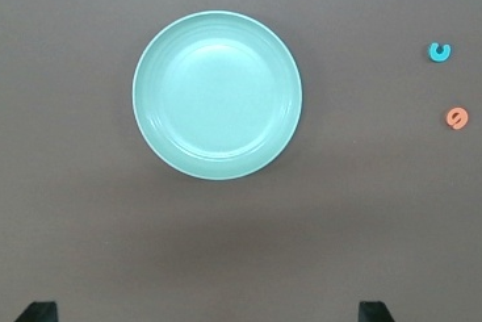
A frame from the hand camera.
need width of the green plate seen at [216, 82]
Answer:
To fit around the green plate seen at [216, 82], the fingers should spread 19.6 cm.
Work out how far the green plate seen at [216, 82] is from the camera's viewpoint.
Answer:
Relative to the camera, the green plate seen at [216, 82] sits at a depth of 60.6 cm.
